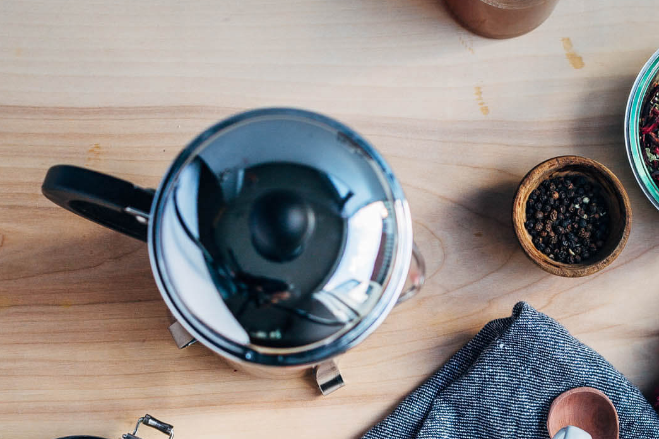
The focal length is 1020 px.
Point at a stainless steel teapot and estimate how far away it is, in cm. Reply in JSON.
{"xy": [267, 238], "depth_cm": 37.8}
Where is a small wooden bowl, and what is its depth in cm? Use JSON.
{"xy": [611, 199], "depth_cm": 49.0}
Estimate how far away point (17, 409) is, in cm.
50.0
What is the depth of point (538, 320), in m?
0.493
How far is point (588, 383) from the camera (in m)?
0.496
